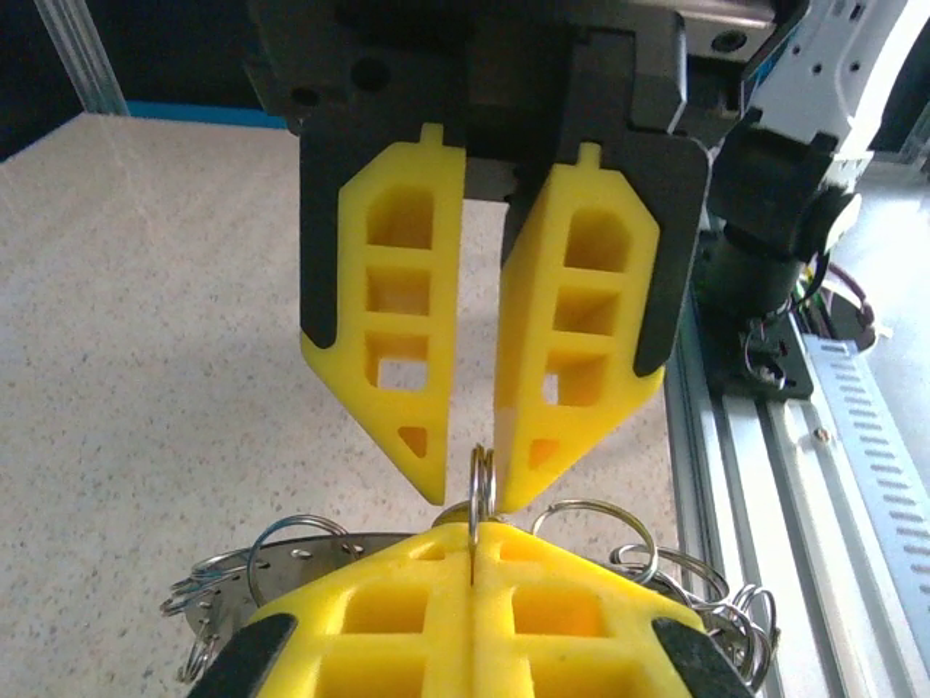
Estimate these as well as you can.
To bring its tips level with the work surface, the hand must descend 21 cm.
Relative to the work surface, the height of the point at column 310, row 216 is 25 cm.
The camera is 30 cm above the work surface.
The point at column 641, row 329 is 23 cm above the work surface.
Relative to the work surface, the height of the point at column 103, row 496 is 0 cm.
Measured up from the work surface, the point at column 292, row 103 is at 25 cm.
